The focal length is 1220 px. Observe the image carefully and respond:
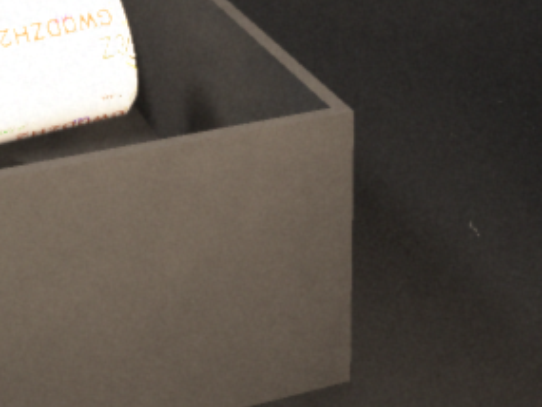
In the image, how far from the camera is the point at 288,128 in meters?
0.435

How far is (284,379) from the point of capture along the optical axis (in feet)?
1.598

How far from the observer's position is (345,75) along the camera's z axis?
2.559 feet

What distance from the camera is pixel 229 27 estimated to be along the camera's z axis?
0.538m

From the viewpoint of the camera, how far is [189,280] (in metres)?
0.449

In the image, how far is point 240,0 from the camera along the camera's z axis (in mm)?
909

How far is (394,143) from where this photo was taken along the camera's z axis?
27.22 inches

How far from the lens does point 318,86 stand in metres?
0.463
